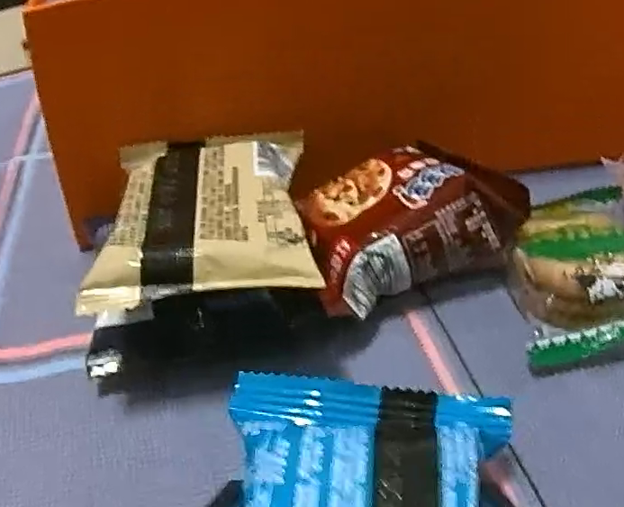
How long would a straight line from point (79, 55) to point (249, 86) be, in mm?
about 64 mm
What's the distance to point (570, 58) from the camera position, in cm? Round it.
about 27 cm
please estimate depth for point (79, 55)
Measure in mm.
about 224 mm
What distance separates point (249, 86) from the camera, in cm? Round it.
about 25 cm
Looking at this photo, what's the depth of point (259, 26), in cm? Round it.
about 23 cm
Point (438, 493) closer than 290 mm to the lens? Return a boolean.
true
